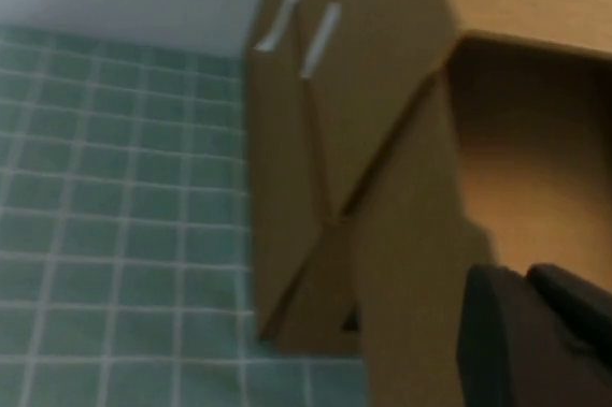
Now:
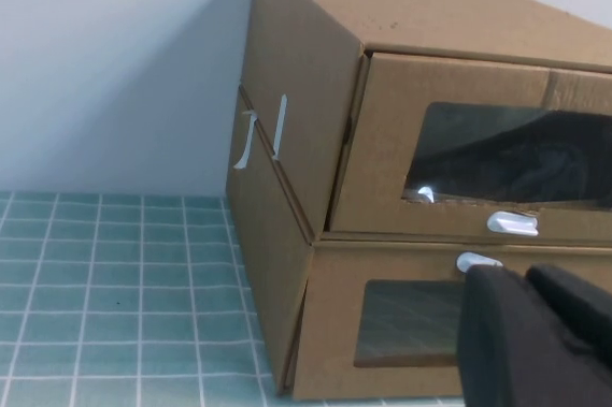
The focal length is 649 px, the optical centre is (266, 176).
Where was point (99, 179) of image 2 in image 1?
[94, 25]
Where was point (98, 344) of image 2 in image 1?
[74, 258]
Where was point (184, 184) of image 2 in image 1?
[193, 40]
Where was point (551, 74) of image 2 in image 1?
out of view
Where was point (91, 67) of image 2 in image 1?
out of view
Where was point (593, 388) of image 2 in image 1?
on the gripper
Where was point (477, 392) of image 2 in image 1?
on the gripper
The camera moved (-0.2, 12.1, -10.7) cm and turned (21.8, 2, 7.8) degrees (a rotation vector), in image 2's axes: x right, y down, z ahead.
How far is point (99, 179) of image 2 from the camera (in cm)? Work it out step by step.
Same point in image 1: (94, 25)
Lens distortion: small
Corrected for the turn = (94, 25) rotated by (-21.8, -2, -7.8) degrees = (69, 301)
Shift in y = 301 - 179 = 122 px
Pixels from centre = 301 - 176 = 125 px
Depth = (focal length × move down - pixels from centre × move ahead) / shift = (649 × 12.1 - 125 × (-10.7)) / 122 = (7852.9 - (-1337.5)) / 122 = 9190.4 / 122 = 75.3 cm
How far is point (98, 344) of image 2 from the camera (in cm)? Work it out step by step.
Same point in image 1: (74, 258)
Lens distortion: small
Corrected for the turn = (74, 258) rotated by (-21.8, -2, -7.8) degrees = (53, 571)
Shift in y = 571 - 344 = 227 px
Pixels from centre = 571 - 176 = 395 px
Depth = (focal length × move down - pixels from centre × move ahead) / shift = (649 × 12.1 - 395 × (-10.7)) / 227 = (7852.9 - (-4226.5)) / 227 = 12079.4 / 227 = 53.2 cm
